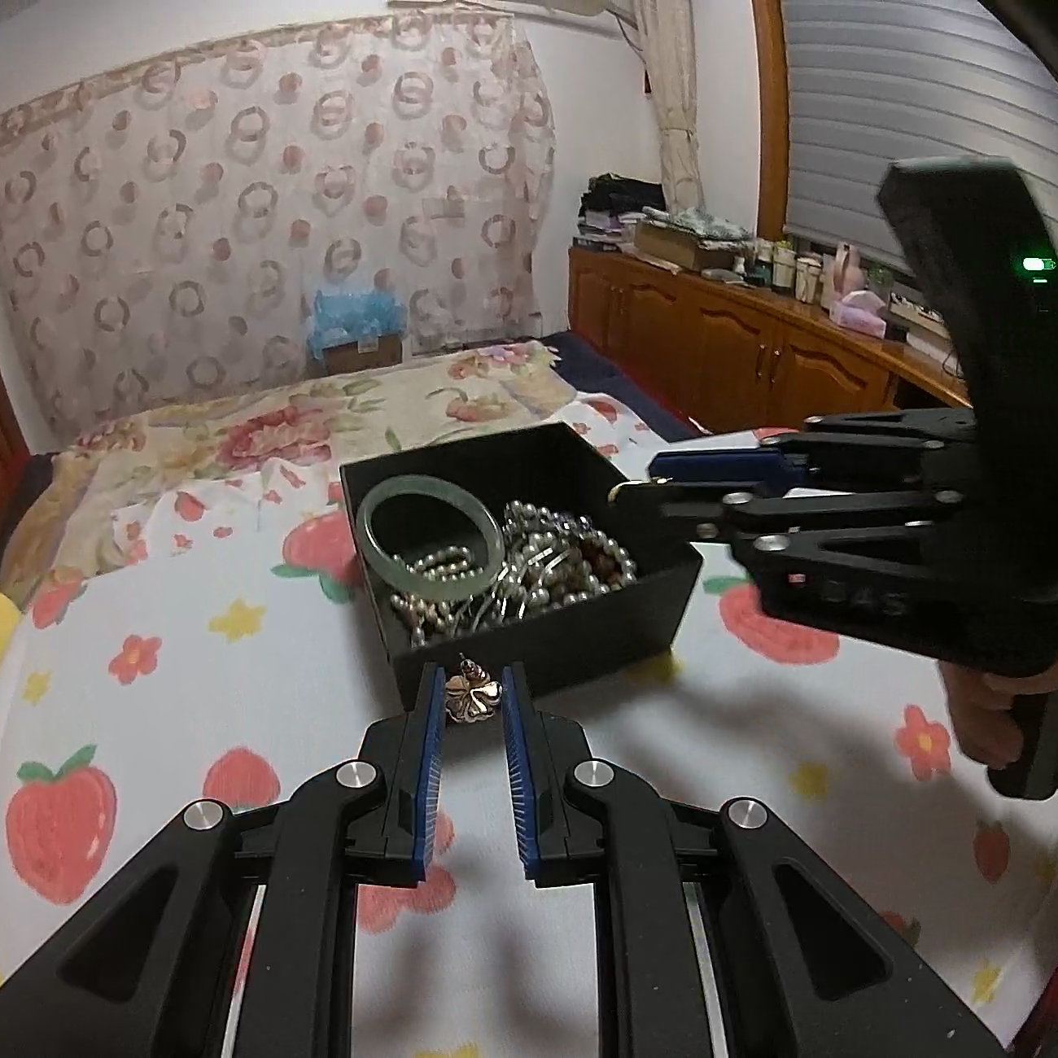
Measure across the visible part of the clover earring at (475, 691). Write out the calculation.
Physical size ≈ 1.5 cm
Edge pixels: (455, 721), (487, 674)
Size in the image = √((487 - 455)² + (721 - 674)²) = 57 px
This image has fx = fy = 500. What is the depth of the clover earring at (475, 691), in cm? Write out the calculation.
Depth = focal length · physical size / size in the image = 500 · 1.5 / 57 = 13.2 cm
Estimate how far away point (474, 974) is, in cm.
12.2
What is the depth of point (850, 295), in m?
0.951
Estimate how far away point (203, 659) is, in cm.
22.5
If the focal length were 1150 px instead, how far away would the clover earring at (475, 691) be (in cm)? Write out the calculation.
Depth = focal length · physical size / size in the image = 1150 · 1.5 / 57 = 30.3 cm
